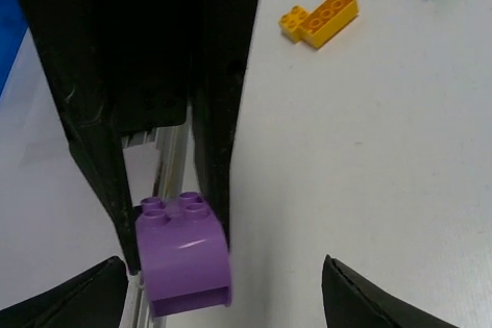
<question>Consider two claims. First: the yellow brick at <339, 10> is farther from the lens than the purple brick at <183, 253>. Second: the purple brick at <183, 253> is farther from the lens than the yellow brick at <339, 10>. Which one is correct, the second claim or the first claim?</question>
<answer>The first claim.</answer>
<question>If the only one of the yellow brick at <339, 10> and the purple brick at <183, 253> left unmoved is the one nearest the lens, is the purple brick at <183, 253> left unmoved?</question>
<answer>Yes.</answer>
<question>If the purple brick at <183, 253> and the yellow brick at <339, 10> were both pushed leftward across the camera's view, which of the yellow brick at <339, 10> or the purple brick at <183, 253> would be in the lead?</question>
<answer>The purple brick.</answer>
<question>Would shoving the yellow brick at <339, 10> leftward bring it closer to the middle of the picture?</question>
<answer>Yes.</answer>
